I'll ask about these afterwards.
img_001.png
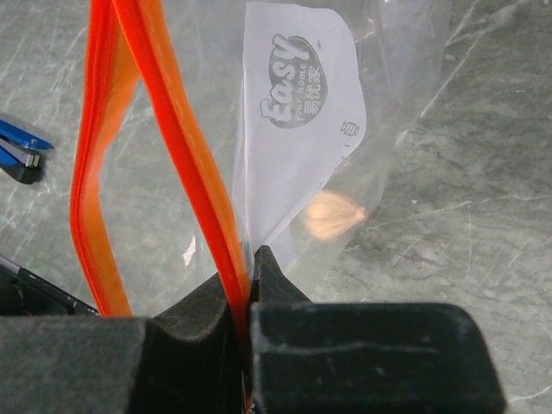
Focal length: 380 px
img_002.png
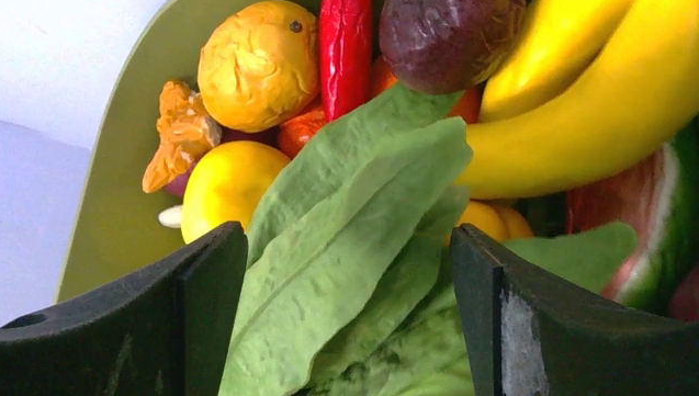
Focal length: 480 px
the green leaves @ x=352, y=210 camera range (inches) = 6.3
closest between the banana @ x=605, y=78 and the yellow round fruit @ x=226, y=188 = banana
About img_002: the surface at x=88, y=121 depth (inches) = 20.8
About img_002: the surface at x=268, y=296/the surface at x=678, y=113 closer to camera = surface at x=678, y=113
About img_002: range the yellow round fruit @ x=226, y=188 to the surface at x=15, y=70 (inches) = 12.0
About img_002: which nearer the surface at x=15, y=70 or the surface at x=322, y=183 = surface at x=322, y=183
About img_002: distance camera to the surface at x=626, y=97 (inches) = 5.6
